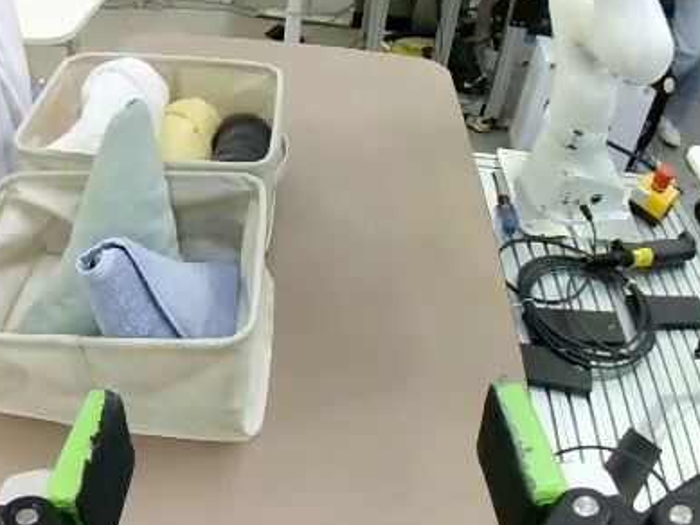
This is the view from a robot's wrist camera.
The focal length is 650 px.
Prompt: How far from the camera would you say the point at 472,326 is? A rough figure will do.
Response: Estimated at 70cm.

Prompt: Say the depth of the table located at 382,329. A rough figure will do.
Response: Roughly 68cm.

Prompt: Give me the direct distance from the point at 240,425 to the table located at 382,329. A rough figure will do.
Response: That's roughly 20cm.

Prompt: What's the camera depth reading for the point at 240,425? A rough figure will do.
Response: The point at 240,425 sits about 55cm away.

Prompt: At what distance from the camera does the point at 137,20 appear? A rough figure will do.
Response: It's about 313cm away.

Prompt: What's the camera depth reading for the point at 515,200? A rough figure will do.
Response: It's 110cm away.

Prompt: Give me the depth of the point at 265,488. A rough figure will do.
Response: Maybe 54cm.

